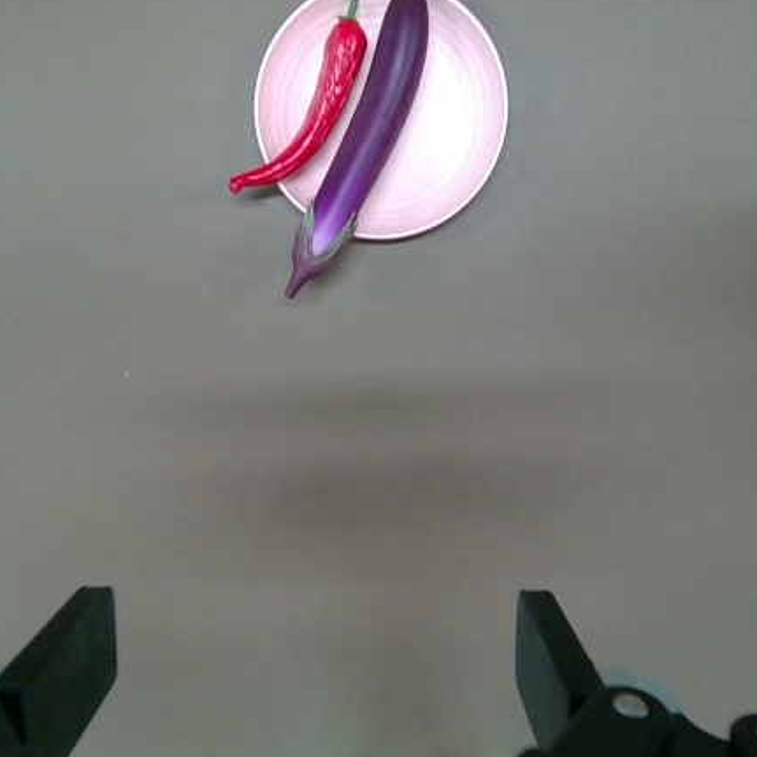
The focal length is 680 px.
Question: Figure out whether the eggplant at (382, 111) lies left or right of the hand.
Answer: right

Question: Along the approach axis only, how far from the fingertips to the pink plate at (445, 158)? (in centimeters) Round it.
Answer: 40

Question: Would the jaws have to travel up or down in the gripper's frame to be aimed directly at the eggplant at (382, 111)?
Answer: up

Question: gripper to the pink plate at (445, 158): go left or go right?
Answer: right

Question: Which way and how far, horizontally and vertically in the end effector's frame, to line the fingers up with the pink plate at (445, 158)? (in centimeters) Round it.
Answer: 8 to the right; 18 up

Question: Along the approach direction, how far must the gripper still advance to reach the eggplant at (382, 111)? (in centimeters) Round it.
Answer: 37

